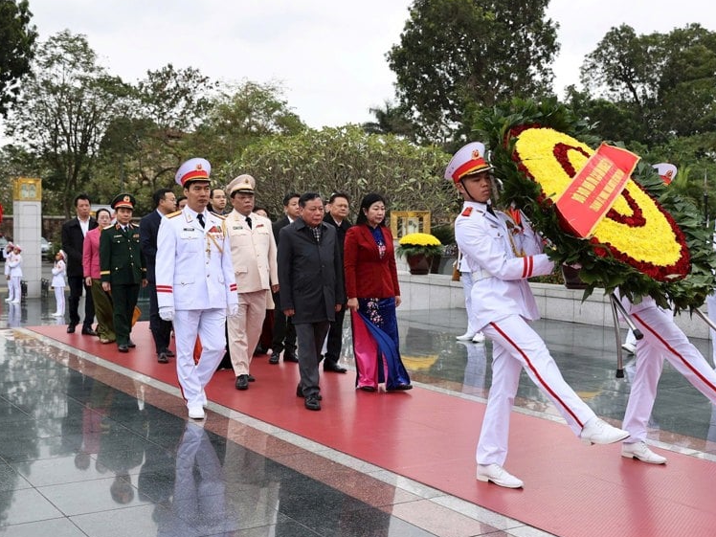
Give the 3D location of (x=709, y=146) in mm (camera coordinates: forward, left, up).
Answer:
(29402, -11694, 4041)

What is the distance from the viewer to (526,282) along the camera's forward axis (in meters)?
5.24

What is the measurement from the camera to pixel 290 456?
18.7ft

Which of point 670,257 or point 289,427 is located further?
point 289,427

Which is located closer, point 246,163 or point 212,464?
point 212,464

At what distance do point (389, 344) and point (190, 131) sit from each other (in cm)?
3180

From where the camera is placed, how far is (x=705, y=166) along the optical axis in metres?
25.3

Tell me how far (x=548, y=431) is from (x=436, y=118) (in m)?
35.4

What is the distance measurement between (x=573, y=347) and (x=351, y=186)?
61.0ft

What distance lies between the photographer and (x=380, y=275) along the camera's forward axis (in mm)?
7728

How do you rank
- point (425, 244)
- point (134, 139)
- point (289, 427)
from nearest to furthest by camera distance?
point (289, 427) < point (425, 244) < point (134, 139)

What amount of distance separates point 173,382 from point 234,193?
6.16 feet

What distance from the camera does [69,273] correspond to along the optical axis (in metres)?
11.8

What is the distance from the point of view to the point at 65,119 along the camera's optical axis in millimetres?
35589

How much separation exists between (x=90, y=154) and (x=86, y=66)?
4.25 meters

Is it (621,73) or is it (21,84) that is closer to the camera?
(21,84)

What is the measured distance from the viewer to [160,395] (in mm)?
7792

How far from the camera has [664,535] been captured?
4.12 metres

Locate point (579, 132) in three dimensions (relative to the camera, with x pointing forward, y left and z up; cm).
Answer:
(529, -132, 81)

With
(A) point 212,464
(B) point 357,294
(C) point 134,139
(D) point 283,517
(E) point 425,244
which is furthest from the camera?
(C) point 134,139

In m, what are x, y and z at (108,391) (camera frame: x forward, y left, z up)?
(8.02, 2.23, -1.10)

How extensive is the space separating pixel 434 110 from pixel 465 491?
3688 centimetres

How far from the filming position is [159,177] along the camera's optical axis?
40.7m
